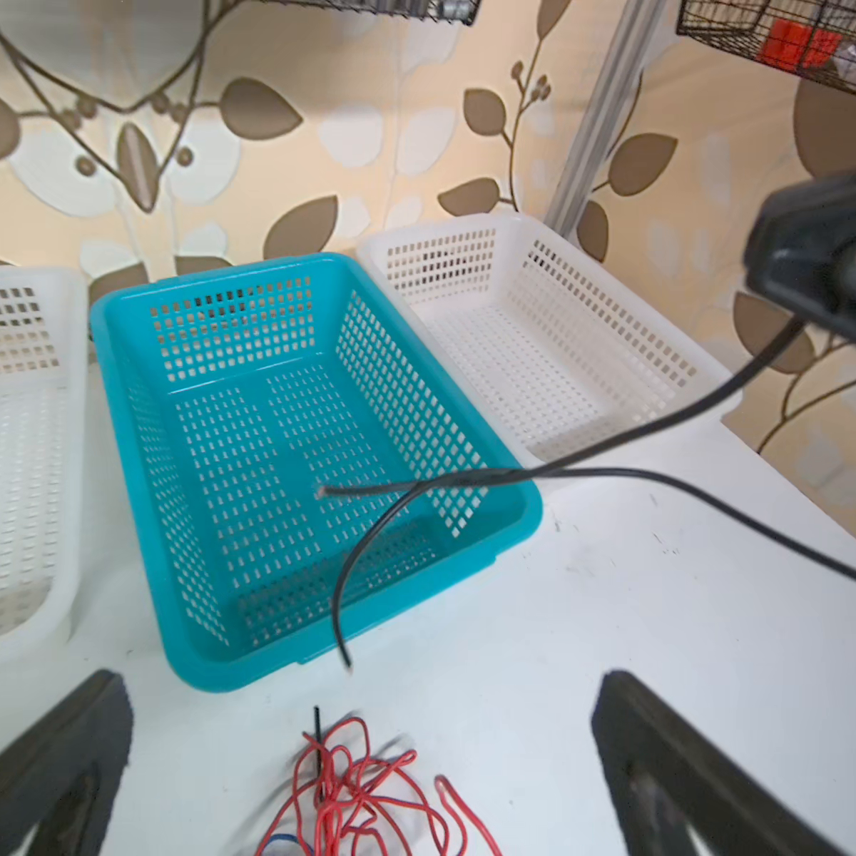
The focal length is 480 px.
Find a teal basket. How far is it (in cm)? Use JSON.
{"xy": [217, 282], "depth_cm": 46.7}
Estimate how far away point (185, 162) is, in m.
0.472
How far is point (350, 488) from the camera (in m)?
0.442
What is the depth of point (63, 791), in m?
0.076
